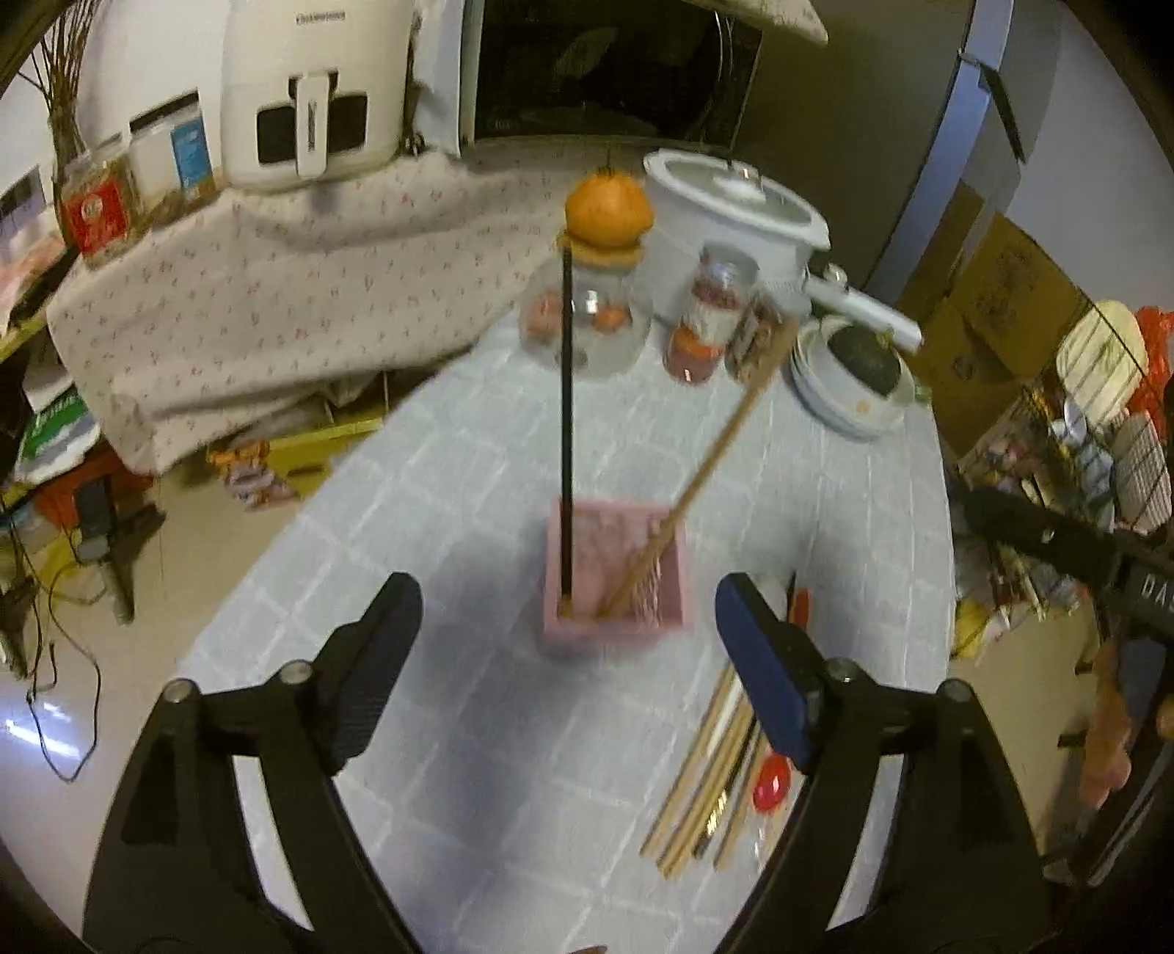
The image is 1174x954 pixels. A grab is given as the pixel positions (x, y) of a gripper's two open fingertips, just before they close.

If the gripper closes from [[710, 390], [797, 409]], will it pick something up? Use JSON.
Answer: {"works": true}

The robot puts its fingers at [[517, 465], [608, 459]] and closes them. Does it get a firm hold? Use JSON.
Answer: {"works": true}

